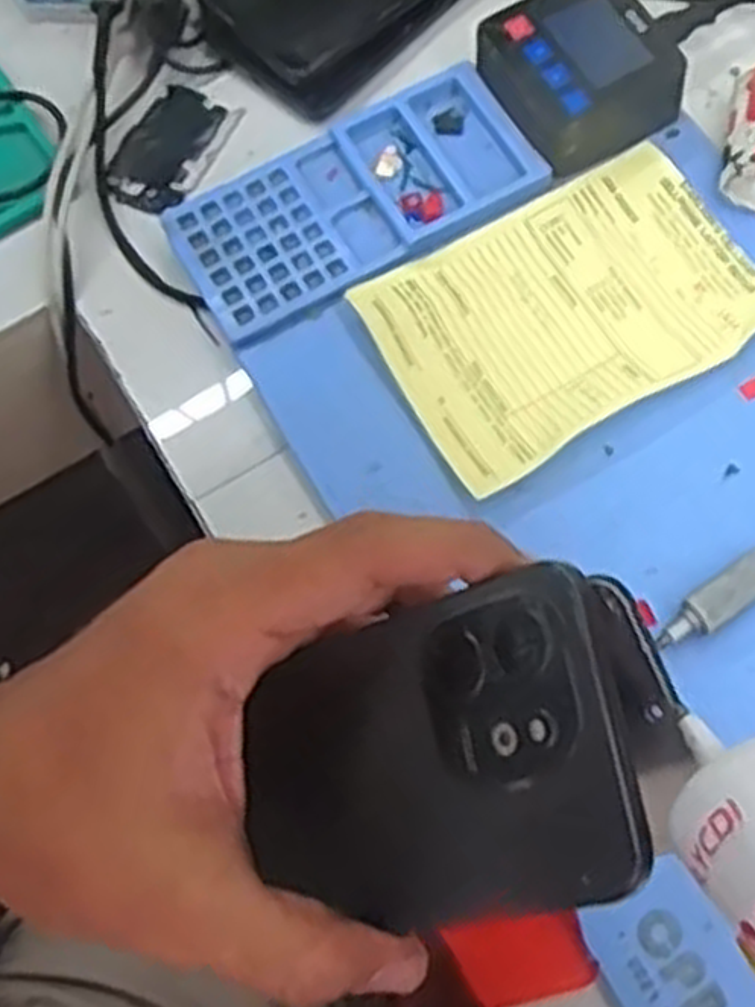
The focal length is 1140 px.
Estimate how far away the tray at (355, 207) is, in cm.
46.8
